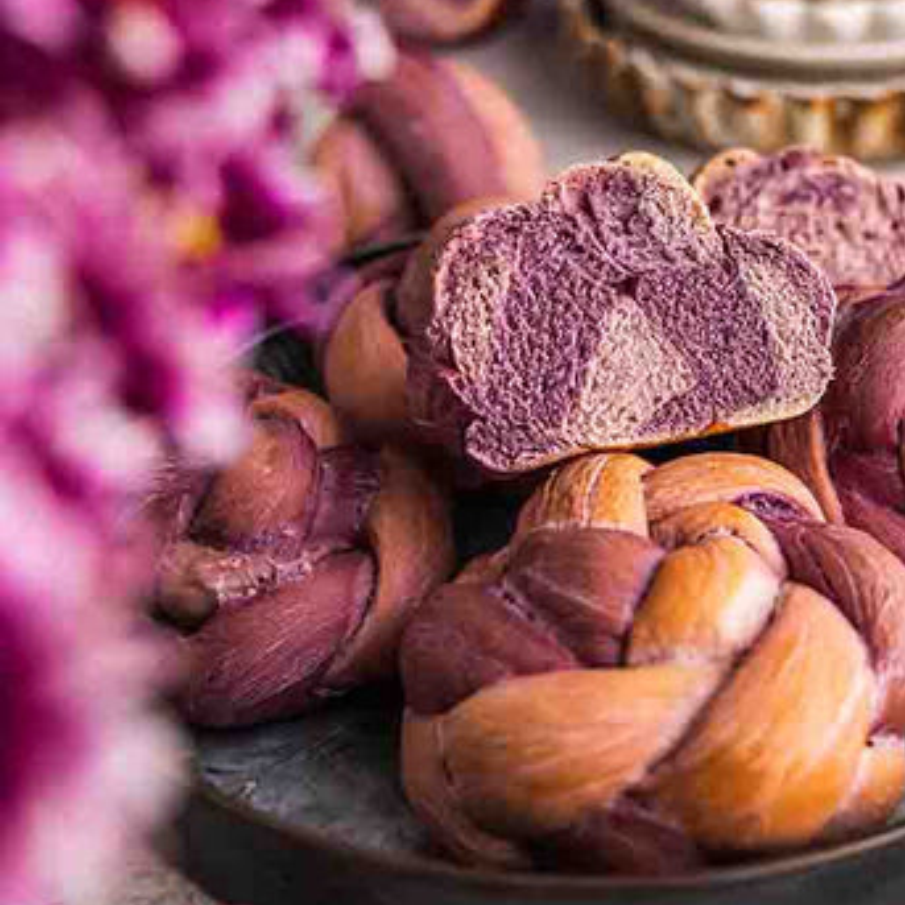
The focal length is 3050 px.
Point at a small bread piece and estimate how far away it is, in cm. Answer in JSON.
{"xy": [610, 323], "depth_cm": 66.9}
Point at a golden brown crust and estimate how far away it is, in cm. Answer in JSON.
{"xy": [666, 671], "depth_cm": 60.1}
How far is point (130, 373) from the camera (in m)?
0.473
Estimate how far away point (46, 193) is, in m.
0.468
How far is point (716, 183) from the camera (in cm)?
76.3
